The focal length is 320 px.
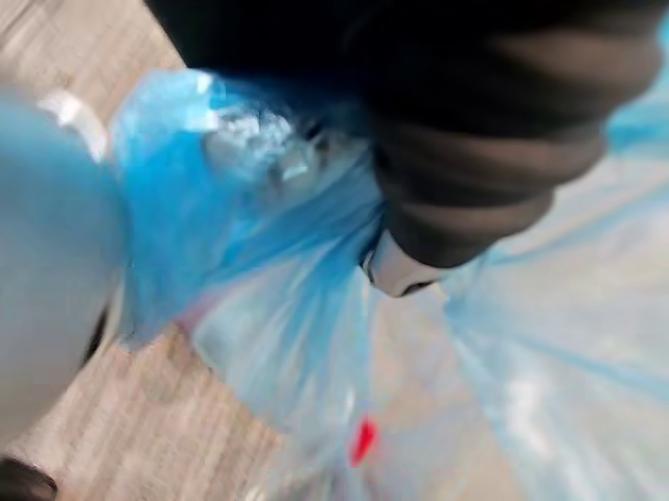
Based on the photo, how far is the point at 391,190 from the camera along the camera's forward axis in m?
0.071

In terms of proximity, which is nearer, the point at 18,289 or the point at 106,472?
the point at 18,289

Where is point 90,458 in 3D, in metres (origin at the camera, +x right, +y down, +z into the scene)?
(-0.382, 0.300, 0.471)

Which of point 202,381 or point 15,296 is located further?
point 202,381

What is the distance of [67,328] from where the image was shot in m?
0.094

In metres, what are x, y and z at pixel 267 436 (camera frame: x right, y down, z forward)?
(-0.147, 0.338, 0.603)

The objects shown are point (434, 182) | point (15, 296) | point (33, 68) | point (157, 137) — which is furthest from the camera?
point (33, 68)

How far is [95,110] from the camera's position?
50.8 cm

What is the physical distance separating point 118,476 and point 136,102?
0.591m

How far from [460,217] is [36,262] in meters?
0.115

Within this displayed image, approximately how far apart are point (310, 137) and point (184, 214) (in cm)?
5.7

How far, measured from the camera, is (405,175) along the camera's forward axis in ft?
0.212

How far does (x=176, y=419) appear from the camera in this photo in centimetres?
53.1

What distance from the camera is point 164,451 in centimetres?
51.9

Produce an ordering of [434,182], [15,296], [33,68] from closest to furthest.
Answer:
[434,182]
[15,296]
[33,68]

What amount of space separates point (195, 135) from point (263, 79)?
0.154 ft

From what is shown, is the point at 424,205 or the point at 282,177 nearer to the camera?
the point at 424,205

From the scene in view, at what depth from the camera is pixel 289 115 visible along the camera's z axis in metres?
0.089

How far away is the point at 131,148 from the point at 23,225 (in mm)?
46

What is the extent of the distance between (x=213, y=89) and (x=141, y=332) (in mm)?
103

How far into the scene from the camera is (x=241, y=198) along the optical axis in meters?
0.105

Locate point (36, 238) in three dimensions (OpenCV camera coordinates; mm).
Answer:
(-94, -6, 96)

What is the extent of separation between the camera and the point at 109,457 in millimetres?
483
